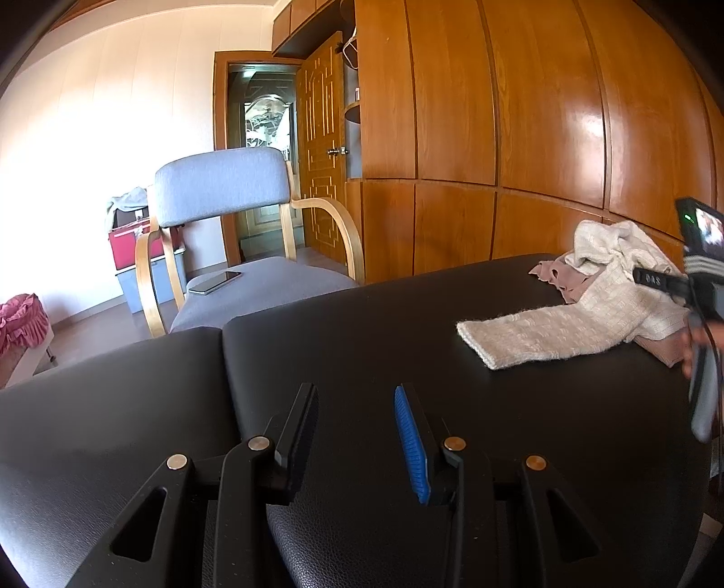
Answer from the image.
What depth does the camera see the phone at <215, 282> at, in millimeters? 720
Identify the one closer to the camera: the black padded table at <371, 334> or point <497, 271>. black padded table at <371, 334>
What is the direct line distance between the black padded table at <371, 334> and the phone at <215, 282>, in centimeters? 58.5
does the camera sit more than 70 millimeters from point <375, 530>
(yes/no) Yes
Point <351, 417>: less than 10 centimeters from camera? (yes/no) No
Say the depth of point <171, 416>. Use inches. 8.3
